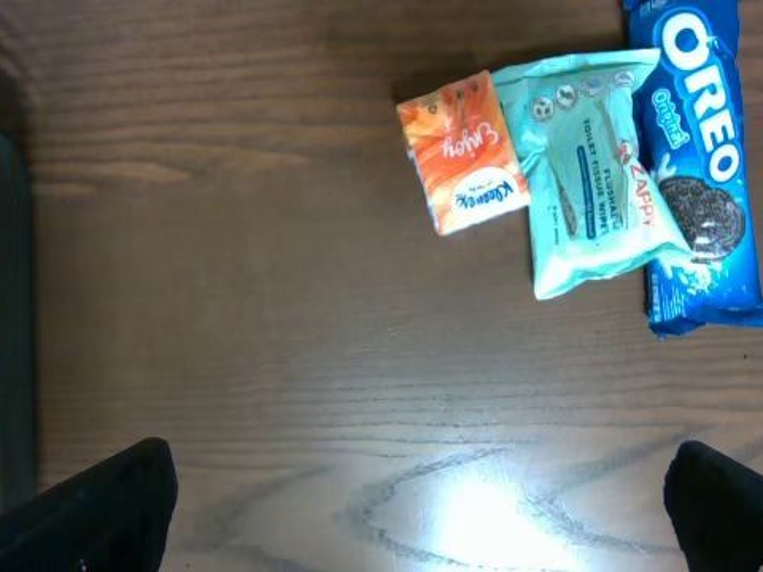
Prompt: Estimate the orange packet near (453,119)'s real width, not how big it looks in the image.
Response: It measures about 5.0 centimetres.

